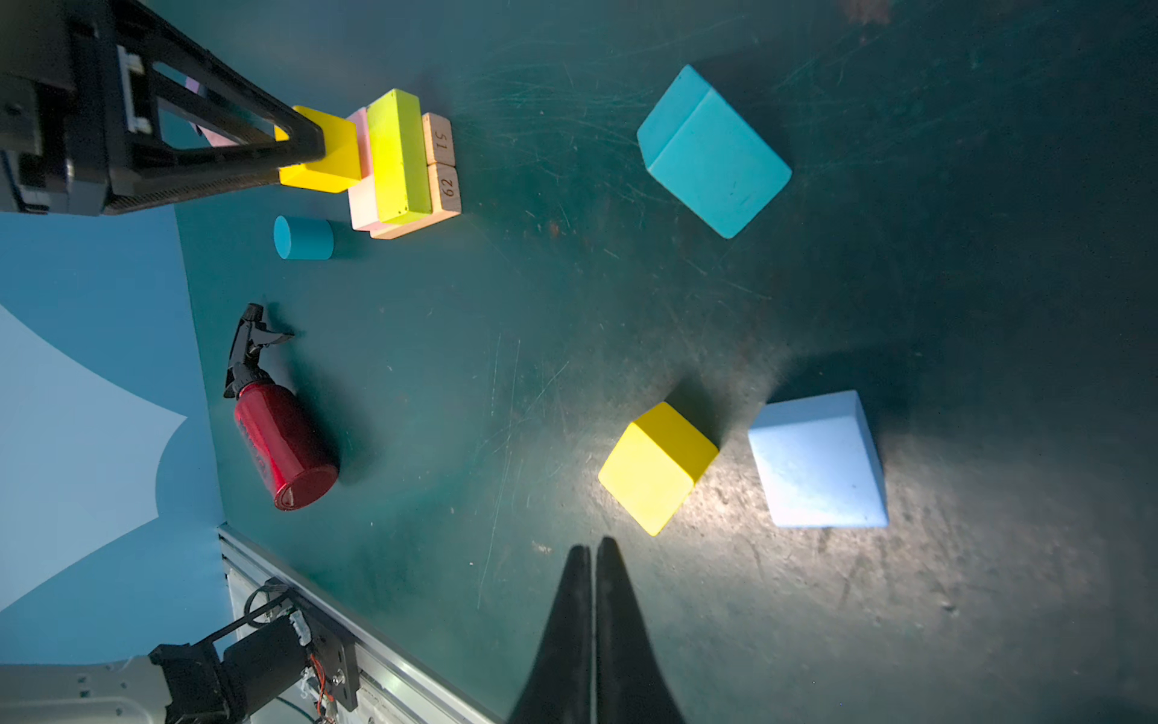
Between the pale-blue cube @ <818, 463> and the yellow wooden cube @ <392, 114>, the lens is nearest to the pale-blue cube.
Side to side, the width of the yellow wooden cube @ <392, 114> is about 30 millimetres.
